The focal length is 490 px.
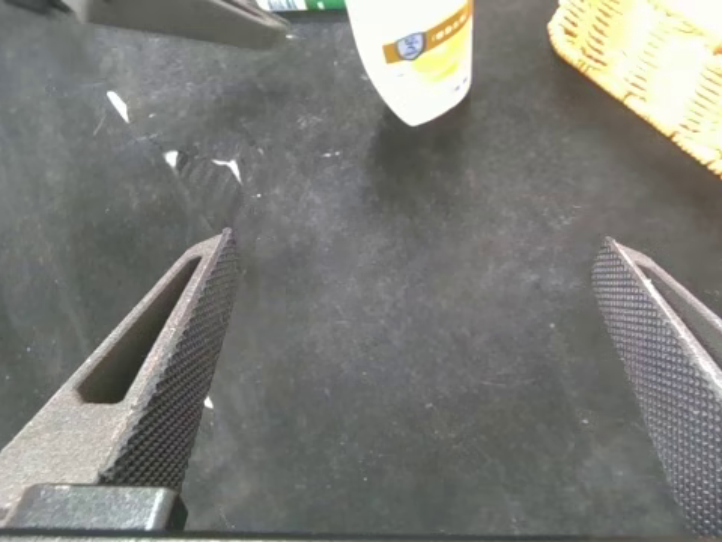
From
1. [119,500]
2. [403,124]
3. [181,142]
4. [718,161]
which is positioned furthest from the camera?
[181,142]

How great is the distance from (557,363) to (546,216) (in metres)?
0.075

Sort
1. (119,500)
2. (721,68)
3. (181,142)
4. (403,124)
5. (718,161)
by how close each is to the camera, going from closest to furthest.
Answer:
1. (119,500)
2. (721,68)
3. (718,161)
4. (403,124)
5. (181,142)

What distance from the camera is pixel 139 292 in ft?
0.908

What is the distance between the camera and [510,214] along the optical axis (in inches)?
9.87

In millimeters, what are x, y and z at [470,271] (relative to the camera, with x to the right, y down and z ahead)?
(55, 0, 244)

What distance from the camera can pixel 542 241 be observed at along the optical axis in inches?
9.52

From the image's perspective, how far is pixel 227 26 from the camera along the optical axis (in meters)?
0.187

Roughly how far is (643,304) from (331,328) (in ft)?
0.543

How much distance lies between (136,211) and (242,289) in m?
0.090

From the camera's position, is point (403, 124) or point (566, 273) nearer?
point (566, 273)

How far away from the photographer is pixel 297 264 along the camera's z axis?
265 mm

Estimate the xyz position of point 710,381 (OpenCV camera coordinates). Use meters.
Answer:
(0.059, 0.019, 0.079)

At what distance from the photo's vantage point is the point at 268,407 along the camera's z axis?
0.239m

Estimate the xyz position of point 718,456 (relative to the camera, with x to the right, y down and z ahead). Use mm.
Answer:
(58, 30, 76)

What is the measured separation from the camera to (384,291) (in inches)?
9.82

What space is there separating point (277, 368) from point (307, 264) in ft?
0.186

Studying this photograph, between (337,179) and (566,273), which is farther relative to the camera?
(337,179)

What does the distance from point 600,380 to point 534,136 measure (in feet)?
0.436

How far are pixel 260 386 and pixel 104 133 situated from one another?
0.205 metres

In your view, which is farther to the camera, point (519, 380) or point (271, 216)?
point (271, 216)

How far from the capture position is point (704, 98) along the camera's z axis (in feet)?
0.703

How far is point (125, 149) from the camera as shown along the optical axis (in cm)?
31.6
